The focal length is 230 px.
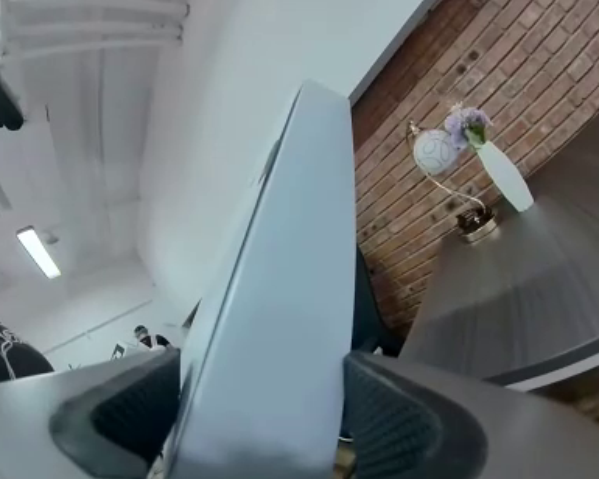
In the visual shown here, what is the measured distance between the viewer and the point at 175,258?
2660 millimetres

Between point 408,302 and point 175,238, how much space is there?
2.381 m

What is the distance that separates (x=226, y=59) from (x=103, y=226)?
10.128ft

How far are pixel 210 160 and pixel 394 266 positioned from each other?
4.507 feet

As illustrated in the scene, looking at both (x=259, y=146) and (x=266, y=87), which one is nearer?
(x=266, y=87)

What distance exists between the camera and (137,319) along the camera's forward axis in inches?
128.48

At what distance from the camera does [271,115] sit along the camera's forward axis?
1137 millimetres

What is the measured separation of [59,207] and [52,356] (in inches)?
96.66

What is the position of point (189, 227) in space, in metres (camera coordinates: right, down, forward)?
(-1.078, -0.117, 2.126)

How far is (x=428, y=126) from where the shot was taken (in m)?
0.879

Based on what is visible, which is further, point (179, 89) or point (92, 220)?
point (92, 220)

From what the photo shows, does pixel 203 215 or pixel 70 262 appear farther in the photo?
pixel 70 262

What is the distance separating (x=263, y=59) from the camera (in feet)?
3.358

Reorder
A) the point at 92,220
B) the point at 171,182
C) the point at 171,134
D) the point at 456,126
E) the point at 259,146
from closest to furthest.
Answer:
the point at 456,126 < the point at 259,146 < the point at 171,134 < the point at 171,182 < the point at 92,220

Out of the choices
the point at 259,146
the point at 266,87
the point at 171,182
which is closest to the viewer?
the point at 266,87

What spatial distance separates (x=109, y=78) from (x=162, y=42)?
0.700 meters

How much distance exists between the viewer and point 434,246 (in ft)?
3.386

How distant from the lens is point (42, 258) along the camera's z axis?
6.098ft

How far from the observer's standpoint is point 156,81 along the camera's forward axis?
1645 millimetres

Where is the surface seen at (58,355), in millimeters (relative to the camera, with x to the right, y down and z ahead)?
(-3645, 1861, 2235)

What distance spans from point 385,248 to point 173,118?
6.193 feet

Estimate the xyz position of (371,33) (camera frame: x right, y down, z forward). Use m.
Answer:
(0.305, -0.776, 0.729)

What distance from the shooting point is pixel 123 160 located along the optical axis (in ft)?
7.225
